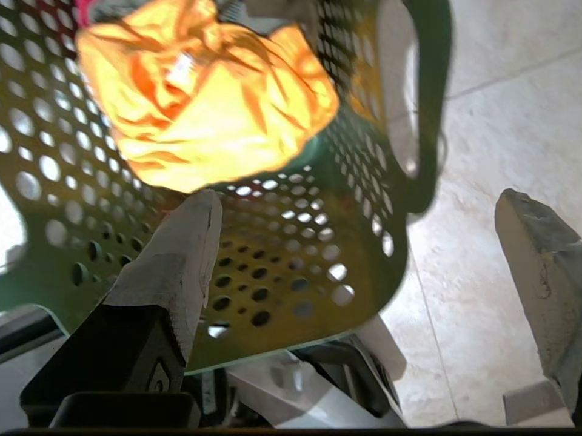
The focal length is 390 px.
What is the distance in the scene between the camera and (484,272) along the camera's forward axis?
0.740 metres

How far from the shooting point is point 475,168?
0.628 metres

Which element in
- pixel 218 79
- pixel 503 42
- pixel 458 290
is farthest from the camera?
pixel 458 290

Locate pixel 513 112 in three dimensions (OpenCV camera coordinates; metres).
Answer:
(0.348, -0.166, 0.581)

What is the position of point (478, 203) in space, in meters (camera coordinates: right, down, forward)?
(0.330, -0.025, 0.662)

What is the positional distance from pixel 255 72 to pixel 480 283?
63.6cm

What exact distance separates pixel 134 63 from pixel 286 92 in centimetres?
12.9

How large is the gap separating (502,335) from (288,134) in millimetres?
748

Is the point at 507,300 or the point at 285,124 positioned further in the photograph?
the point at 507,300

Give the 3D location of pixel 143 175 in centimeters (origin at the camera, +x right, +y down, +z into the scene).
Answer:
(-13.9, -4.1, 38.6)

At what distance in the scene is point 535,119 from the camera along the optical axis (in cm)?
58.8

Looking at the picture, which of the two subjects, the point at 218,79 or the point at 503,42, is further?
the point at 503,42

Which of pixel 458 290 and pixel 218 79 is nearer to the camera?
pixel 218 79

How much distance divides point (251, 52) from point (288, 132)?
79 millimetres

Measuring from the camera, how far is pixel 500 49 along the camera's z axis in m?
0.535

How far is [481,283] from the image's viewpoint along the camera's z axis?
757 millimetres

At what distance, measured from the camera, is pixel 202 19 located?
0.346 m

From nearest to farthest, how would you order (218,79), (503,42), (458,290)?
(218,79)
(503,42)
(458,290)

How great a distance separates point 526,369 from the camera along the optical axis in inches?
36.10

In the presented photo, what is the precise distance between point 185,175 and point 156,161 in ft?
0.093

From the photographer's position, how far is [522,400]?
970mm

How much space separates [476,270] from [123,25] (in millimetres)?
695

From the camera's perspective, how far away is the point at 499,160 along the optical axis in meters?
0.621
